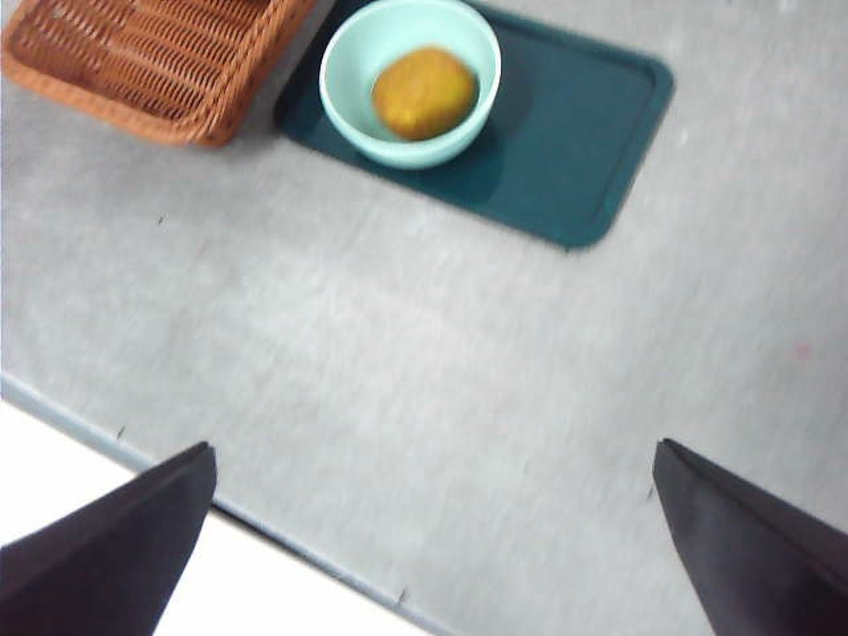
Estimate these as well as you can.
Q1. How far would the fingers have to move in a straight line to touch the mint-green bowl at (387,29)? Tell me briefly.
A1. It measures 381 millimetres.

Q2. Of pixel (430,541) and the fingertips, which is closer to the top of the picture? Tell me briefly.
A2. The fingertips are closer to the top edge than pixel (430,541).

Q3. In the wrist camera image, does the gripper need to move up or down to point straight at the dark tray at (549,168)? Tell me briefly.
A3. In the picture, up.

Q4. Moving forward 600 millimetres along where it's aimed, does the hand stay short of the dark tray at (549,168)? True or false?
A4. false

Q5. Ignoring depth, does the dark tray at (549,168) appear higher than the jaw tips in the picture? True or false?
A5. True.

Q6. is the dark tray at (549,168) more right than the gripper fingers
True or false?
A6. true

